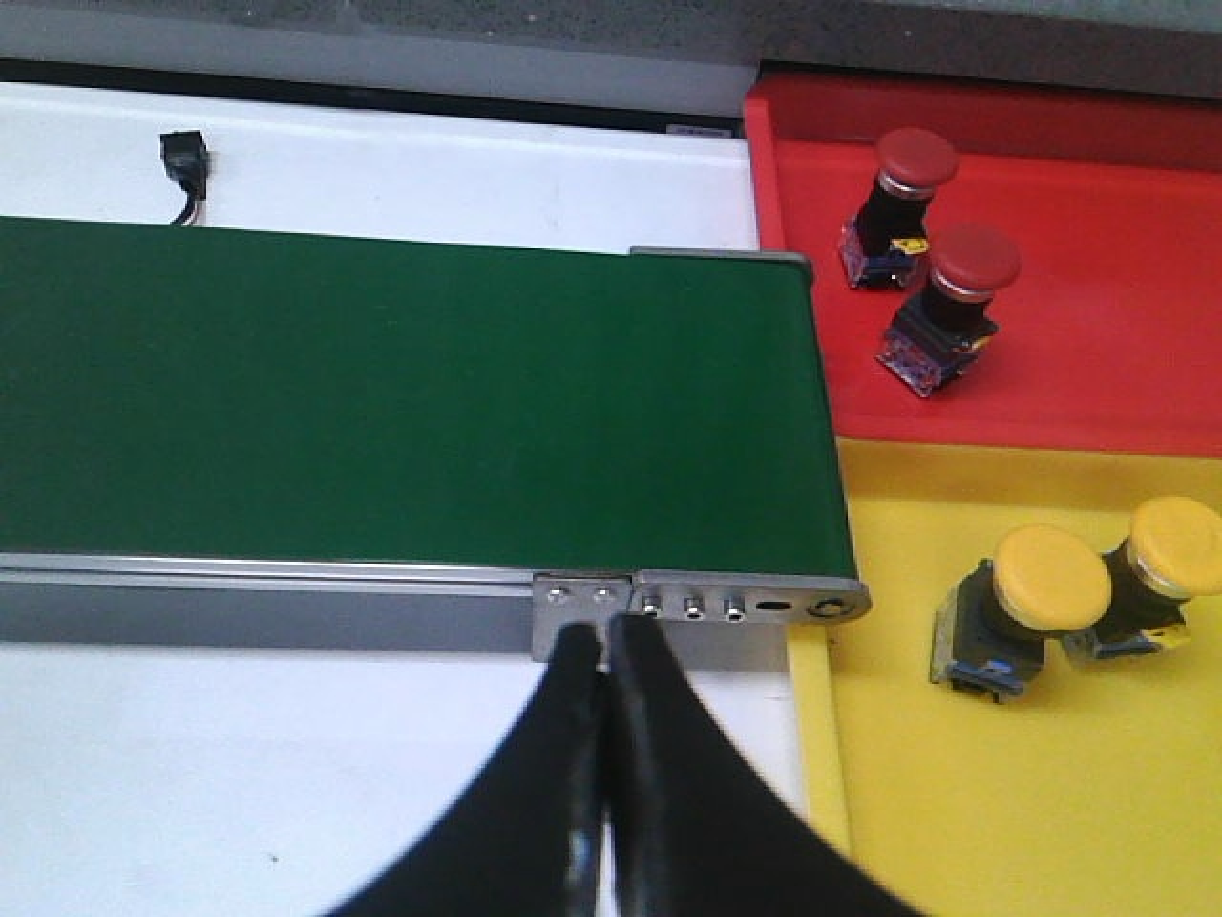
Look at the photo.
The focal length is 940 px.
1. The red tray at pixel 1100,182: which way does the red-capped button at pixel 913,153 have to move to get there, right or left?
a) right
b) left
a) right
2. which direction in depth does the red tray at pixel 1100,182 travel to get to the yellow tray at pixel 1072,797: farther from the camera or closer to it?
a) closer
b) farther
a) closer
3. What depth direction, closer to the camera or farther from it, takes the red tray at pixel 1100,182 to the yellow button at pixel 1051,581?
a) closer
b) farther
a) closer
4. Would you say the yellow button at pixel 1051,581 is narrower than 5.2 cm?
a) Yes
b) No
a) Yes
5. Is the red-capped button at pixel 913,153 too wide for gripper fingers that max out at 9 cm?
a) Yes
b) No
b) No
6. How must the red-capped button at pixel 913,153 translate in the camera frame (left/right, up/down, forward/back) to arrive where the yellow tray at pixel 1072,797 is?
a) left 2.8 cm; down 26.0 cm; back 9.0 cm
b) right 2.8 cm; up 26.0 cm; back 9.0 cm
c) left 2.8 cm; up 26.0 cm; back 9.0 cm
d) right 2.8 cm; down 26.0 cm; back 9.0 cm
d) right 2.8 cm; down 26.0 cm; back 9.0 cm
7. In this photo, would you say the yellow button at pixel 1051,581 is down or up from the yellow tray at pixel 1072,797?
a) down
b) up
b) up
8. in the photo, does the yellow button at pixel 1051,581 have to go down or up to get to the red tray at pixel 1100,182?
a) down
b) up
b) up
